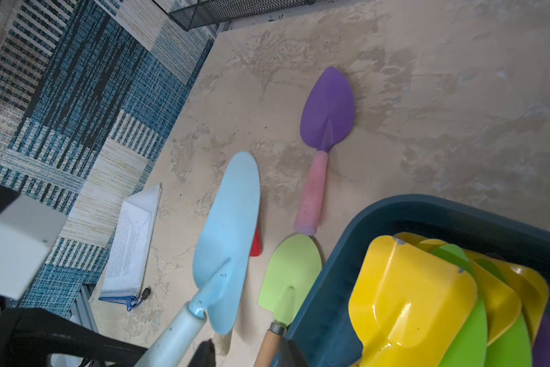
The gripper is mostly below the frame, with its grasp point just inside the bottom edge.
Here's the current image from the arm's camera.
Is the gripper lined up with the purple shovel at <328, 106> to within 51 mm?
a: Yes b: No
b: No
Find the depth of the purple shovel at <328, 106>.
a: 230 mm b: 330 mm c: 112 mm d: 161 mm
b: 330 mm
